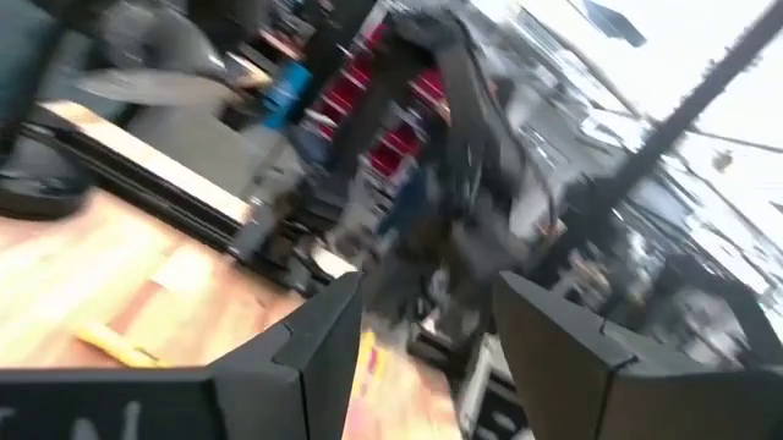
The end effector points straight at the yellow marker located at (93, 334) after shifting 28.0 centimetres to the left and 15.7 centimetres down.
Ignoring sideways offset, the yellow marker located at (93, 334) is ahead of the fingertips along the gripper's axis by 19.8 centimetres.
